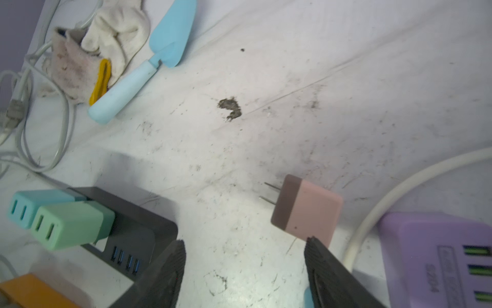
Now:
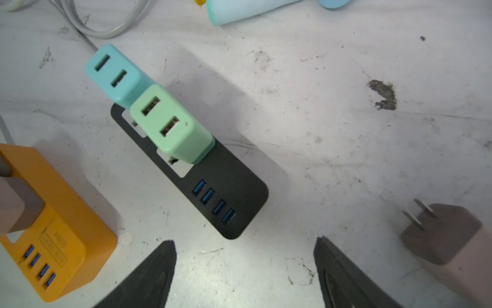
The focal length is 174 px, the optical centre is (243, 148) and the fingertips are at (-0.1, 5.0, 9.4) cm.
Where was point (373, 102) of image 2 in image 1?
[225, 117]
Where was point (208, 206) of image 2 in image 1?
[123, 264]
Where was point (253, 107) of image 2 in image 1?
[150, 166]
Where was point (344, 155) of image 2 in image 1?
[218, 170]
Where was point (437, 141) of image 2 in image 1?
[278, 123]
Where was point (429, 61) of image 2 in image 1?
[252, 64]
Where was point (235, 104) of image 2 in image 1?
[138, 170]
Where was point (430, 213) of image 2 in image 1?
[277, 188]
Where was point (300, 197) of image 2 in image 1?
[199, 220]
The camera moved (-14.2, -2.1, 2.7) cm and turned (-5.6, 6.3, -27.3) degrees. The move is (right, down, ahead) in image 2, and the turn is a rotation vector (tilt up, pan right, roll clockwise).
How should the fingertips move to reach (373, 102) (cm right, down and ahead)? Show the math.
In image 1: (225, 117)
Lens distortion: small
Corrected for the turn = (225, 117) rotated by (5.6, -6.3, 27.3) degrees = (226, 90)
Shift in x = 226 - 373 = -147 px
Pixels from centre = 226 - 243 = -17 px
Depth = (focal length * move right - pixels from centre * move ahead) / shift = (174 * (-14.2) - (-17) * 2.7) / (-147) = (-2470.8 - (-45.9)) / (-147) = -2424.9 / (-147) = 16.5 cm
Right of the camera ≈ 12.5 cm
Down from the camera ≈ -4.1 cm
Offset = (right, down, depth) - fingertips = (12.5, -4.1, 16.5) - (-0.1, 5.0, 9.4) = (12.6, -9.1, 7.1) cm
If I closed now, would that point be between the fingertips? no
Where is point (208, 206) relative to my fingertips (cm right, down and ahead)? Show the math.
In image 1: (123, 264)
Lens distortion: small
Corrected for the turn = (123, 264) rotated by (5.6, -6.3, 27.3) degrees = (59, 177)
Shift in x = 59 - 208 = -149 px
Pixels from centre = 59 - 243 = -184 px
Depth = (focal length * move right - pixels from centre * move ahead) / shift = (174 * (-14.2) - (-184) * 2.7) / (-149) = (-2470.8 - (-496.8)) / (-149) = -1974 / (-149) = 13.2 cm
Right of the camera ≈ -2.6 cm
Down from the camera ≈ 4.1 cm
Offset = (right, down, depth) - fingertips = (-2.6, 4.1, 13.2) - (-0.1, 5.0, 9.4) = (-2.5, -0.9, 3.8) cm
If I closed now, would that point be between the fingertips? no
